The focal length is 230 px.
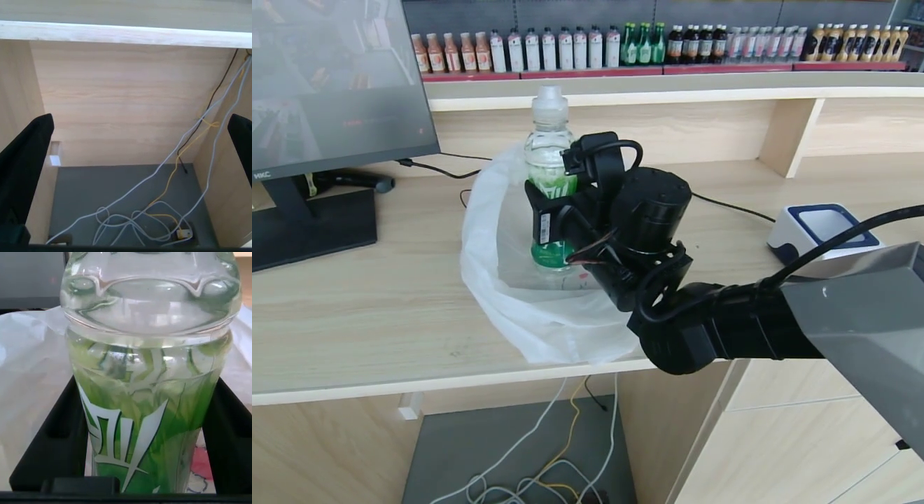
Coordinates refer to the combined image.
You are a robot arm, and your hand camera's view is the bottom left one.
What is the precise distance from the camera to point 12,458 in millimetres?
171

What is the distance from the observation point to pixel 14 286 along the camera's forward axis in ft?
1.079

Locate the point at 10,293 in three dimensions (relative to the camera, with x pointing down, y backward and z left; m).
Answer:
(-0.123, -0.333, 0.167)

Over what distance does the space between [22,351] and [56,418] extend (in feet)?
0.142

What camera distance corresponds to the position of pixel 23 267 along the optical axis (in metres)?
0.318

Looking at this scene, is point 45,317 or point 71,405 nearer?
point 71,405

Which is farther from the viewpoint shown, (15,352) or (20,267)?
(20,267)

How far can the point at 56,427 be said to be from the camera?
8.7 cm

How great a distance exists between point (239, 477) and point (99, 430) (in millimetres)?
50

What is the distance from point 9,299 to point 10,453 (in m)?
0.253

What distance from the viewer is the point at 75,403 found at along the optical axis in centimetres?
9.7

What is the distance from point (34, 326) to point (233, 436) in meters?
0.103

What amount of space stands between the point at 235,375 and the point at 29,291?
291 mm

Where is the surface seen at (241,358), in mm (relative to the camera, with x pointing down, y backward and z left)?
(-15, -183, -91)

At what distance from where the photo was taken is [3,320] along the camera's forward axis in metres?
0.114

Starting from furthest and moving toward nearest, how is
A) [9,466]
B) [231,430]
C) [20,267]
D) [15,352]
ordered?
[20,267] → [9,466] → [15,352] → [231,430]

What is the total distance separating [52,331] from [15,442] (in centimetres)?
9.6

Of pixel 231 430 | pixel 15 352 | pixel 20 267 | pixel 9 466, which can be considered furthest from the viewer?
pixel 20 267

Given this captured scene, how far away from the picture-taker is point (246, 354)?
18.0cm

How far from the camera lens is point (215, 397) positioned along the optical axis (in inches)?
3.92

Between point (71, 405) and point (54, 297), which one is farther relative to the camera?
point (54, 297)

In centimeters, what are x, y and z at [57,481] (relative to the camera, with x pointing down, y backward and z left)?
(2.8, -6.2, 1.8)

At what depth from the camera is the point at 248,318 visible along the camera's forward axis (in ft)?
0.579
